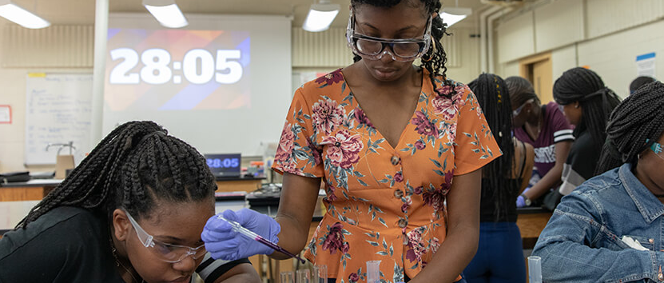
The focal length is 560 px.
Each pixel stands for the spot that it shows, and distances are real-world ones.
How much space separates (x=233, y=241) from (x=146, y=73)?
20.6 ft

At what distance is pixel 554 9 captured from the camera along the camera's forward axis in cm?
566

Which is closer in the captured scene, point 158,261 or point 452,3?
point 158,261

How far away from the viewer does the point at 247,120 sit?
6.84 m

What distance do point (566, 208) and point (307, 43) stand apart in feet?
19.8

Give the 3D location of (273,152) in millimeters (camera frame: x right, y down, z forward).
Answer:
(-638, 122, 6322)

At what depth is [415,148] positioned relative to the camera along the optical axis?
3.44ft

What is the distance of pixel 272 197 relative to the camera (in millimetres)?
2906

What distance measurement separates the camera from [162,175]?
997mm

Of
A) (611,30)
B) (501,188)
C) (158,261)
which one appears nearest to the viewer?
(158,261)

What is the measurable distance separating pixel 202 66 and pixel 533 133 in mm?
4785

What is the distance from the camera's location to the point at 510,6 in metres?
6.30

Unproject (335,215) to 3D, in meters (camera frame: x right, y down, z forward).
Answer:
(0.01, 0.14, 1.10)

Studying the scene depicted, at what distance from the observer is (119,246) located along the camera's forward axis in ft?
3.51

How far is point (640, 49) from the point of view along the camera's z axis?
444 cm

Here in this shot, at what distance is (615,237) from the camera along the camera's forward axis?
1206 millimetres

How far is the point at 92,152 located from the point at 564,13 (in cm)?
536

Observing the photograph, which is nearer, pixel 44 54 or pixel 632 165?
pixel 632 165

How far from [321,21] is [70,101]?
330 centimetres

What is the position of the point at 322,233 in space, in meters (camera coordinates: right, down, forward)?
(-0.02, 0.18, 1.11)

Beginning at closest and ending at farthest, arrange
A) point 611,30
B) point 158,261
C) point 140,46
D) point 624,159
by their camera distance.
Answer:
point 158,261, point 624,159, point 611,30, point 140,46

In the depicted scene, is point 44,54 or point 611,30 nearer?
point 611,30

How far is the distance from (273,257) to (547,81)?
5.56 m
